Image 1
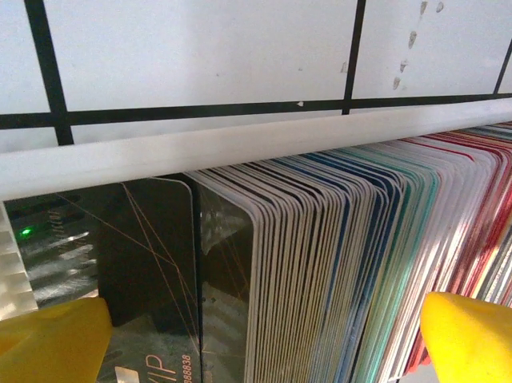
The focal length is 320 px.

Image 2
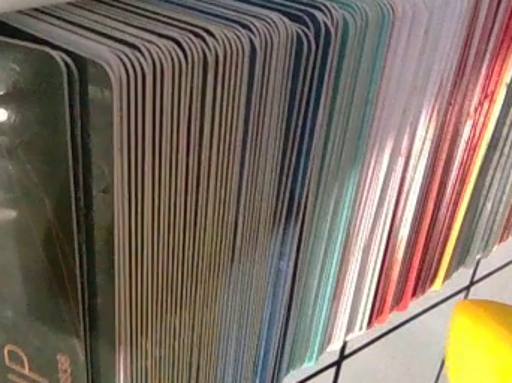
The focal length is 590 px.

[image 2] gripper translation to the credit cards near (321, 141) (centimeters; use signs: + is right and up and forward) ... [1.8, 2.4, 2.0]
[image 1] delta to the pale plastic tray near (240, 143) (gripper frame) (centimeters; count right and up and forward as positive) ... [-0.5, 5.2, -0.4]
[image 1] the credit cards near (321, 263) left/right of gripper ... right
